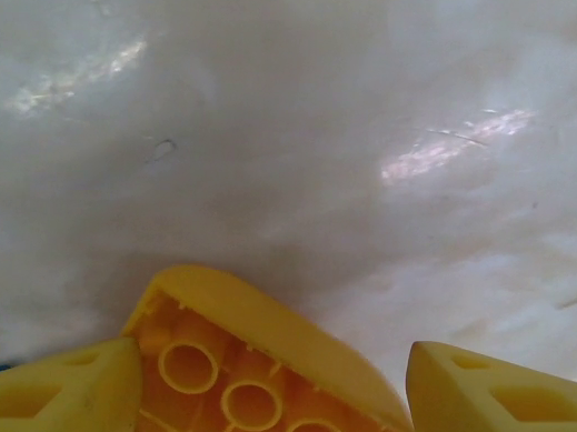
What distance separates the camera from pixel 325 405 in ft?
0.316

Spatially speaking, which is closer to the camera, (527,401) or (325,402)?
(527,401)

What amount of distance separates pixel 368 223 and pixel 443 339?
4.7 cm

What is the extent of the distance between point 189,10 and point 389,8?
0.040 metres

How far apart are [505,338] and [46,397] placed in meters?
0.122

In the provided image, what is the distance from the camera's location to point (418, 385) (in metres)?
0.090

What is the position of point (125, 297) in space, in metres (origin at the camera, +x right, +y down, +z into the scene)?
(-0.040, 0.020, 0.106)

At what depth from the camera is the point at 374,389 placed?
0.103 metres

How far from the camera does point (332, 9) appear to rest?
8.5cm

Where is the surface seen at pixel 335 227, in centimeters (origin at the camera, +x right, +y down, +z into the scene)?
(1.1, 0.3, 10.7)

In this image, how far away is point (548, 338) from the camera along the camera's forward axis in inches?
5.36

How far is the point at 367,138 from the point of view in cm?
9.8

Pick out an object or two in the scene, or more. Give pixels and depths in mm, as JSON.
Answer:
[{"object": "yellow brick", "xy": [257, 377], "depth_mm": 91}]

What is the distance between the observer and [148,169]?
9.3 centimetres

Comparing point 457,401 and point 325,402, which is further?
point 325,402

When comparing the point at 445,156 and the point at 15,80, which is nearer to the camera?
the point at 15,80

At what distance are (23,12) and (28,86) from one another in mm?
13

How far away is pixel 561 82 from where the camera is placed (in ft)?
0.329
